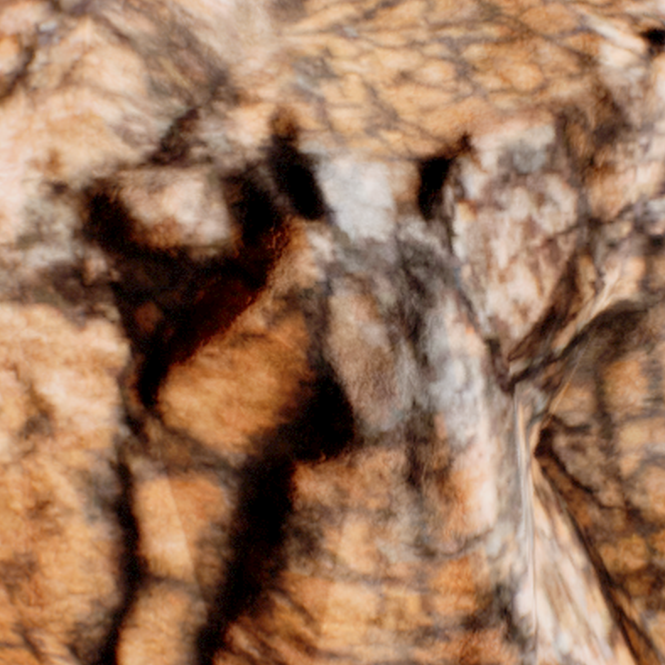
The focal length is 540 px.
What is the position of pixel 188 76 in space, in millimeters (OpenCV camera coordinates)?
(-864, -1580, 3361)

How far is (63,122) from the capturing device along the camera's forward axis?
3185mm

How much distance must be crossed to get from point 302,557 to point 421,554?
68cm

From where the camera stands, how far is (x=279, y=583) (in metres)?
3.41

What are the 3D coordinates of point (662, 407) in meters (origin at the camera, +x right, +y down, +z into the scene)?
(2.50, 0.57, 3.82)

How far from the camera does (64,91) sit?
3.19 meters

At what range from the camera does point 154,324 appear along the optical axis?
3.21m

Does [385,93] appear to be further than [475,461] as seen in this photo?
Yes

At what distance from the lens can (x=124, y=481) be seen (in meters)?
3.62

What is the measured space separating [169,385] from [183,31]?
2.15m

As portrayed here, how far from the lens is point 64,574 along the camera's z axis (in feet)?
12.8

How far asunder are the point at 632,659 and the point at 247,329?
147 inches

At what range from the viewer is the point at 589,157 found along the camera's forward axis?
3.25 m

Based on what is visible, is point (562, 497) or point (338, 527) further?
point (562, 497)

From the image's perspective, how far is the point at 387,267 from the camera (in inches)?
113

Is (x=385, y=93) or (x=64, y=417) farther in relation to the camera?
(x=64, y=417)

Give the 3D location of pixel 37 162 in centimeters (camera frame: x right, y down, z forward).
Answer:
(-162, -97, 324)

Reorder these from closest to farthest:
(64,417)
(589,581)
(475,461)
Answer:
(475,461) < (64,417) < (589,581)

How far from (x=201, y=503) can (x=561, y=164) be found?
10.0 ft

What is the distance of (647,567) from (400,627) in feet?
7.09

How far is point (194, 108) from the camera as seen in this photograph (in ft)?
10.9

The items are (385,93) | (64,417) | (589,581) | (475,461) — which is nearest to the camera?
(475,461)

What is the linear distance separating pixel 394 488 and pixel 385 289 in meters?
1.05
